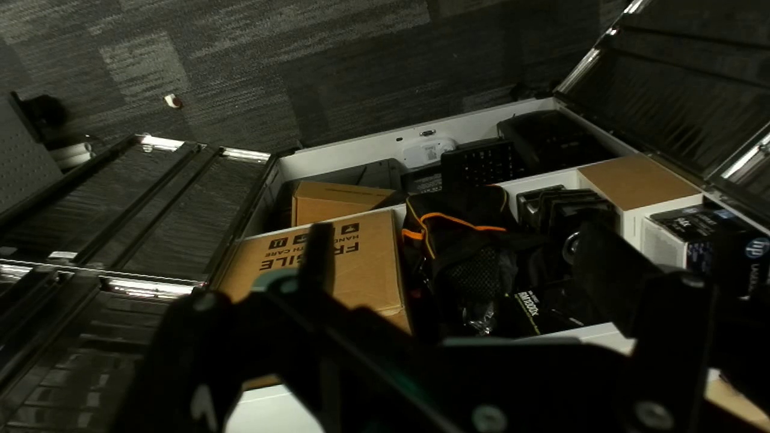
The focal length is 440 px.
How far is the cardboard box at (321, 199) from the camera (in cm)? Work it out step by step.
True size ≈ 19.8 cm
Edges: (292, 205), (377, 188)
Size in the image = √((377 - 292)² + (205 - 188)²) = 87 px
Distance = focal length · true size / size in the image = 440 · 19.8 / 87 = 100.1 cm
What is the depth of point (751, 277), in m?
0.651
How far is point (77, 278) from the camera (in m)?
0.681
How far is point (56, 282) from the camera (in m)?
0.667
